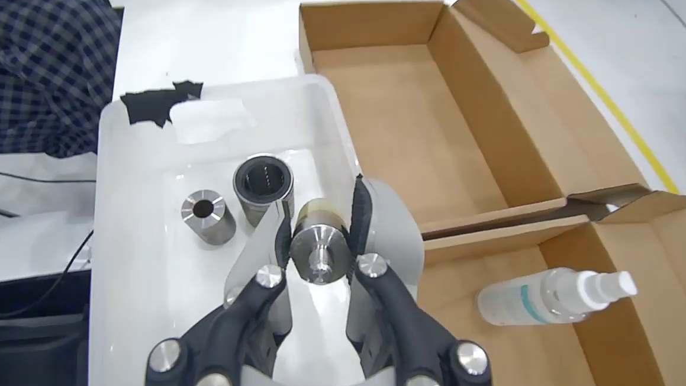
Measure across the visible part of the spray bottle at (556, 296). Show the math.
Actual size ≈ 4.0 cm
Opposite edges: (555, 268), (558, 324)
Size in the image = √((558 − 555)² + (324 − 268)²) = 56 px
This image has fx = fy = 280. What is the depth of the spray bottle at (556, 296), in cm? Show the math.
Distance from the camera = focal length × actual size / size in the image = 280 × 4.0 / 56 = 20.0 cm
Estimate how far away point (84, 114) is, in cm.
43.8
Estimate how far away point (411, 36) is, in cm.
42.2
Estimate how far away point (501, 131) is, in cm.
32.6
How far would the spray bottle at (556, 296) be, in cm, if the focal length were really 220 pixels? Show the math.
Distance from the camera = focal length × actual size / size in the image = 220 × 4.0 / 56 = 15.7 cm
